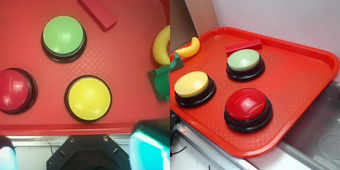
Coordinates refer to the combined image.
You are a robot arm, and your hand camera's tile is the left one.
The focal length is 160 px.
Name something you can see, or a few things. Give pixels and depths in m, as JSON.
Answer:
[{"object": "yellow button", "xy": [88, 98], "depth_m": 0.255}, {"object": "small yellow toy banana", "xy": [165, 43], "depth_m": 0.289}, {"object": "green arch block", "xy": [163, 84], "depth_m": 0.291}]

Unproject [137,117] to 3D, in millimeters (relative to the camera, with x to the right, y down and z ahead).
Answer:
(99, 61, 293)

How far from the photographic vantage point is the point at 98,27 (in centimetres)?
30.5

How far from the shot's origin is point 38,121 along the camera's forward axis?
0.907 feet

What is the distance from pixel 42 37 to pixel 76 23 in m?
0.063

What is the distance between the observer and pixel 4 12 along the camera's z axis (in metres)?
0.292

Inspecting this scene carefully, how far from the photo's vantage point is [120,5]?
31.5 cm

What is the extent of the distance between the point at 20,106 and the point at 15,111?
16 mm

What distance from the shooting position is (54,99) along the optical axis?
0.283m

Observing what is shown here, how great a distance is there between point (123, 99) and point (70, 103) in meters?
0.104

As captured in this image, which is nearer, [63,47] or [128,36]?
[63,47]

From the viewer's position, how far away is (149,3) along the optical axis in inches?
12.72

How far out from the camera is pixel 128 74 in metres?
0.300

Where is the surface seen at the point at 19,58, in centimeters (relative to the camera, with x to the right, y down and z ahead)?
(-12.3, -5.1, 28.5)

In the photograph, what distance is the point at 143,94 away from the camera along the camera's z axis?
29.9cm

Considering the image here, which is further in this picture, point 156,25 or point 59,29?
point 156,25

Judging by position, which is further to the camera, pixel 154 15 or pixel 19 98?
pixel 154 15

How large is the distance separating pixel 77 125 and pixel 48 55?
13.9cm
